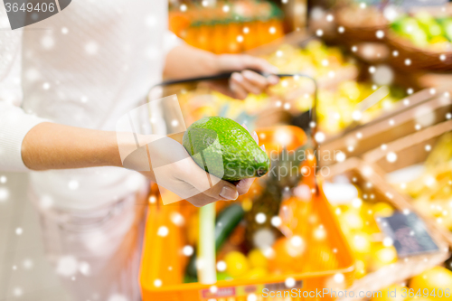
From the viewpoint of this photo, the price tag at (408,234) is 73.5 cm away.
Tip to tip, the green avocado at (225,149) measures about 11.0 cm.
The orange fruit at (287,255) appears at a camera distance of 60.6 cm.
